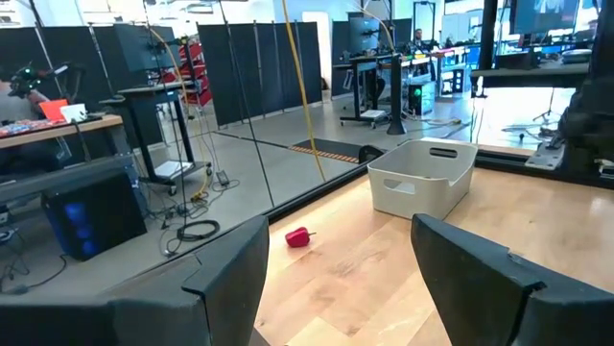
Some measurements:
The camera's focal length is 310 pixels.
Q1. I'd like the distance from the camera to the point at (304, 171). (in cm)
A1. 343.6 cm

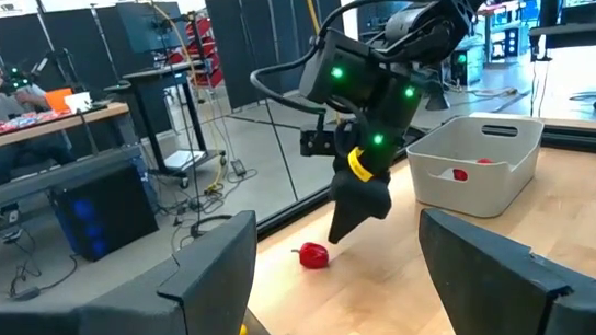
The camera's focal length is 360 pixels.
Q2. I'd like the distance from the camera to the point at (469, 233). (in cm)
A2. 8.3 cm

